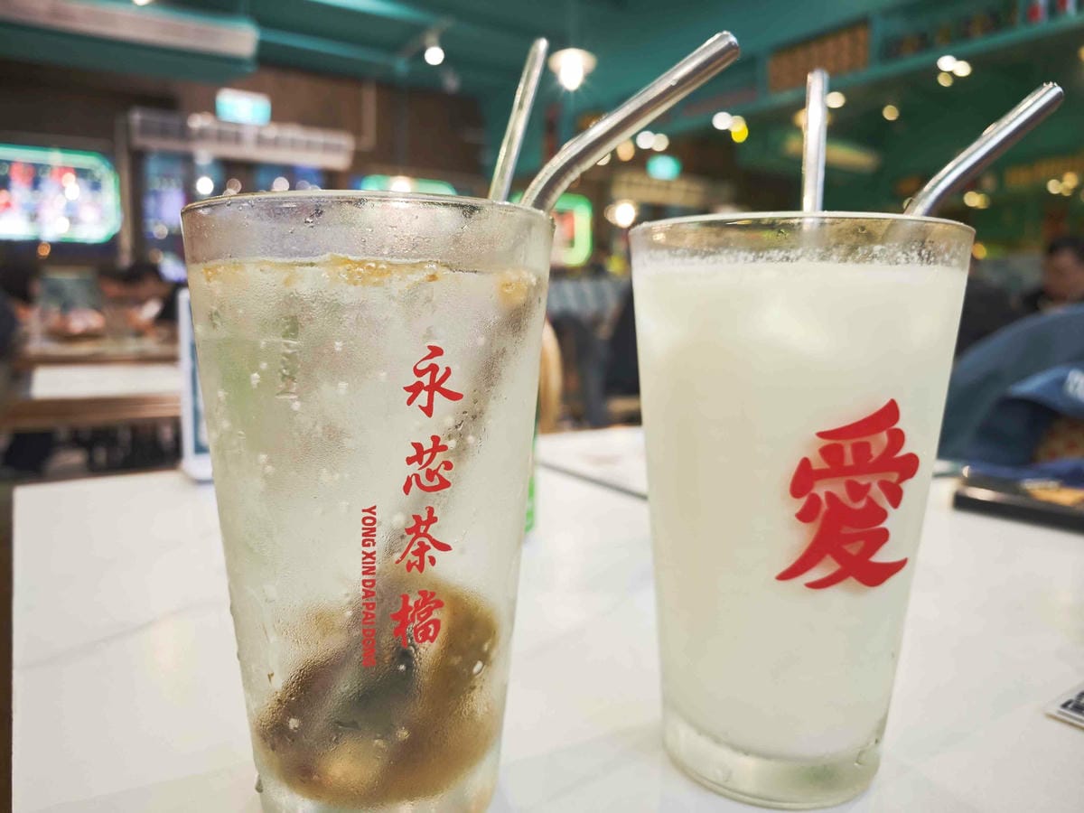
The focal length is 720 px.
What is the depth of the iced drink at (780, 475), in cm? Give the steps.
Edge pixels: (802, 213), (802, 807)
Real size ~ 17.4 cm
Size in the image = 807 - 213 = 594 px
Depth = focal length * real size / size in the image = 720 * 17.4 / 594 = 21.1 cm
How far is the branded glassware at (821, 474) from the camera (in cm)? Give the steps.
Edge pixels: (799, 212), (799, 807)
Real size ~ 17.4 cm
Size in the image = 807 - 212 = 595 px
Depth = focal length * real size / size in the image = 720 * 17.4 / 595 = 21.1 cm
